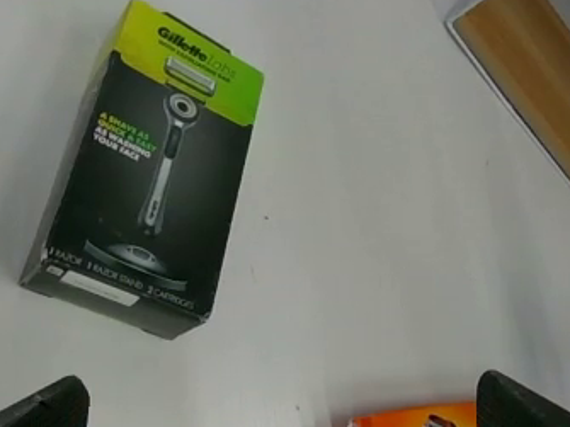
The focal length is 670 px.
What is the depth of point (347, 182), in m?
0.54
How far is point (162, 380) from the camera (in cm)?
40.9
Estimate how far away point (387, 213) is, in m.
0.56
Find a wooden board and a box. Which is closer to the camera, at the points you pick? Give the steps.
Wooden board: pixel (513, 29), depth ≈ 72.5 cm
Box: pixel (130, 245), depth ≈ 35.8 cm
Compare the depths: 35.8 < 72.5
Closer to the camera: box
